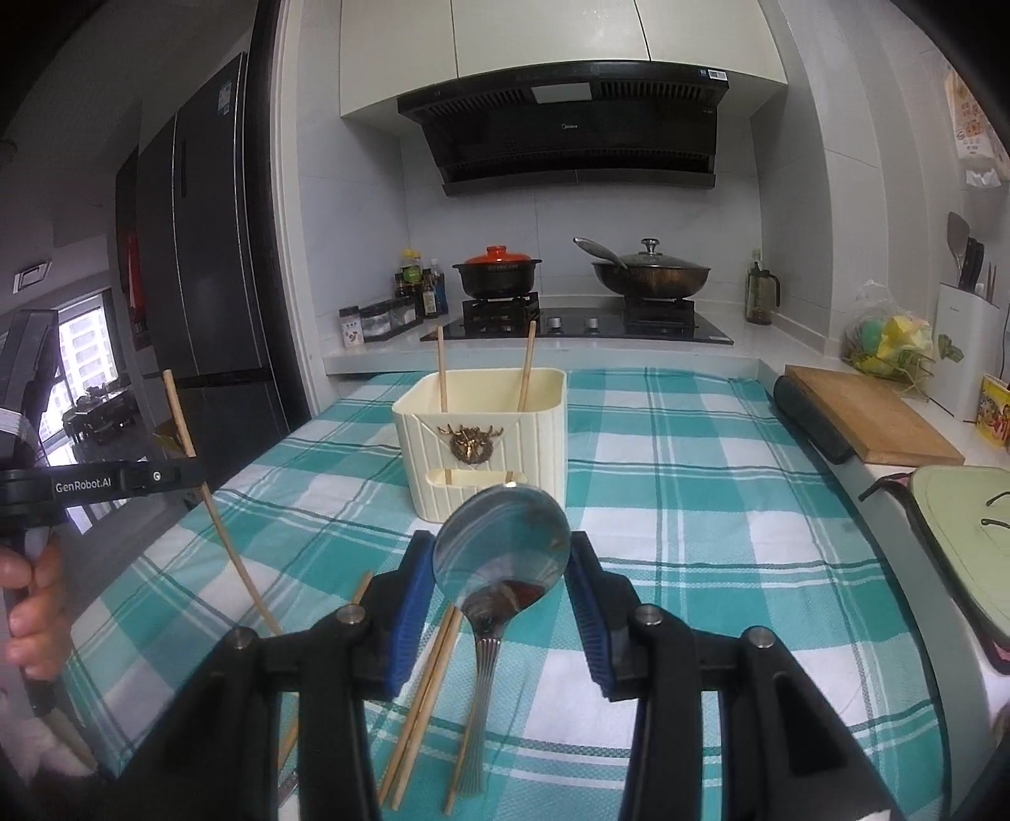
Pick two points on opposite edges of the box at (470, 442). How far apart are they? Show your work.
Physical span: about 15.5 cm
Opposite edges: (402, 451), (567, 431)
Span in the image = sqrt((567 - 402)^2 + (451 - 431)^2) = 166 px
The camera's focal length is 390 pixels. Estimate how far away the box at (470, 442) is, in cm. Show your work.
Distance from the camera = focal length * physical span / span in the image = 390 * 15.5 / 166 = 36.4 cm
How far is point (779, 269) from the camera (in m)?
0.854
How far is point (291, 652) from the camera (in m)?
0.068
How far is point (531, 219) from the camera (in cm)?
116.1
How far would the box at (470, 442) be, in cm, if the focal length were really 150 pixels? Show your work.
Distance from the camera = focal length * physical span / span in the image = 150 * 15.5 / 166 = 14.0 cm
